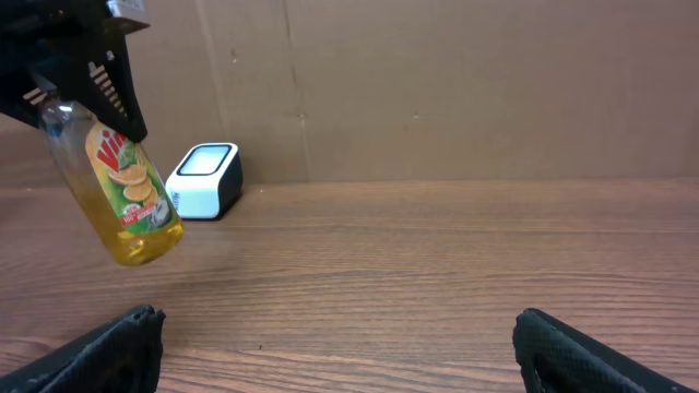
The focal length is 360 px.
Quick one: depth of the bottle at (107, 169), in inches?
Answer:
About 10.0in
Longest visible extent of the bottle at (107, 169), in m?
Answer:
About 0.126m
